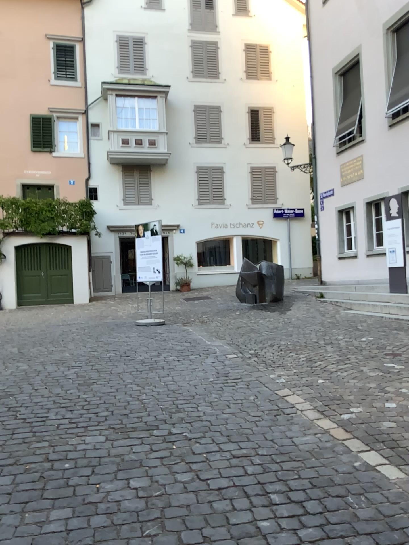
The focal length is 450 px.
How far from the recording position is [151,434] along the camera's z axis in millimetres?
3520

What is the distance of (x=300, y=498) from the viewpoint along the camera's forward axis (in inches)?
101

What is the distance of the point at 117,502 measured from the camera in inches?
99.9

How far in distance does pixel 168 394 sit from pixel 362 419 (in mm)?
1898

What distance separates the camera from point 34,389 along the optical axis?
4941 mm

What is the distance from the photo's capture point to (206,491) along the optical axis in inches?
104

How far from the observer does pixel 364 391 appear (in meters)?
4.29

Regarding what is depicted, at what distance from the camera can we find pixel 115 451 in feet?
10.6

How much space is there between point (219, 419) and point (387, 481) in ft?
4.82

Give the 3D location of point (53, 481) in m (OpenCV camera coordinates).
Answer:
(-0.94, 1.34, 2.82)

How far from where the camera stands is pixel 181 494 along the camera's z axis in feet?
8.59

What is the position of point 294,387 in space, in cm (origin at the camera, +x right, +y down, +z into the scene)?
(92, 123, 460)

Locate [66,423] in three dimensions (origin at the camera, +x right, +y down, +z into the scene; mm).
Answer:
(-1154, 1319, 3791)

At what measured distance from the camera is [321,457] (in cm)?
306
